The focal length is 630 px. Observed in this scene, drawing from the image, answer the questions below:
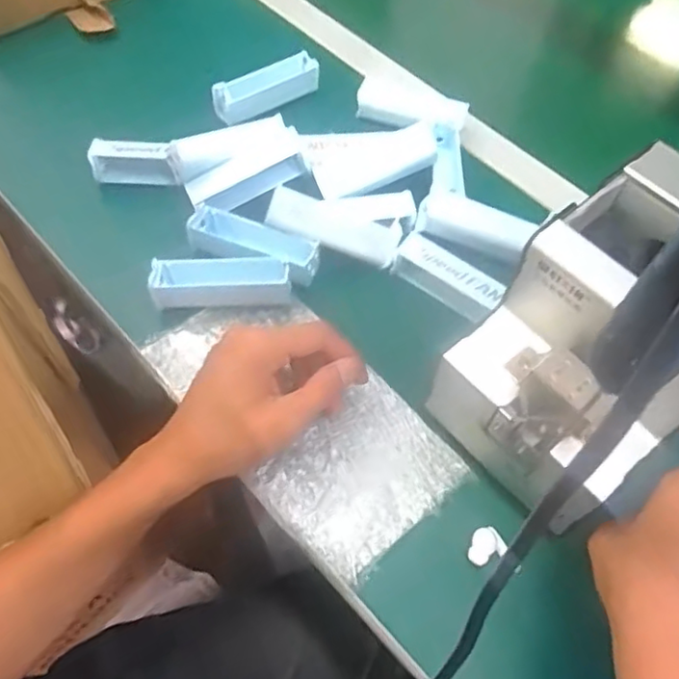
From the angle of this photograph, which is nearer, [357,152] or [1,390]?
[1,390]

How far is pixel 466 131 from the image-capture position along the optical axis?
58.8 cm

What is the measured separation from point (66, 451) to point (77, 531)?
0.06 meters

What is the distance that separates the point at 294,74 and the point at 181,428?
372 mm

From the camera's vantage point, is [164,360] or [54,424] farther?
[164,360]

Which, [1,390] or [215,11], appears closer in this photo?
[1,390]

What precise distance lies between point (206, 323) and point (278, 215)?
99mm

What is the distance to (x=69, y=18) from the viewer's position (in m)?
0.66

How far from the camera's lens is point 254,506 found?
1090 mm

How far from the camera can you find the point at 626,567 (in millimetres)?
306

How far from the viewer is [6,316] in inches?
15.03

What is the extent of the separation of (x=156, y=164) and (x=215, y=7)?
11.32 inches

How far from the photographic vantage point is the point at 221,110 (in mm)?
586

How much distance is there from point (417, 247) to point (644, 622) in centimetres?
30.0

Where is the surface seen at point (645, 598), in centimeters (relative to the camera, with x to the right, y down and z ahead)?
(14.3, 12.1, 28.8)

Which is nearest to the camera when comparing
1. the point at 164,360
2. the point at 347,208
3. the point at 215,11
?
the point at 164,360

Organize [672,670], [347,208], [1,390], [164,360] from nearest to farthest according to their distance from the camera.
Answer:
[672,670], [1,390], [164,360], [347,208]

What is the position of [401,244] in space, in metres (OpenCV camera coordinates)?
(0.048, -0.074, 0.492)

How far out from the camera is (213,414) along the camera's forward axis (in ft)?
1.23

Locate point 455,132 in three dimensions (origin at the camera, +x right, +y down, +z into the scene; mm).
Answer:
(106, -190, 580)

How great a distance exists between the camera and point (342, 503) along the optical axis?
0.41m

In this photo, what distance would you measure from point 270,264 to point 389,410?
138mm

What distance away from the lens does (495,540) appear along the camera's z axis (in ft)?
1.30
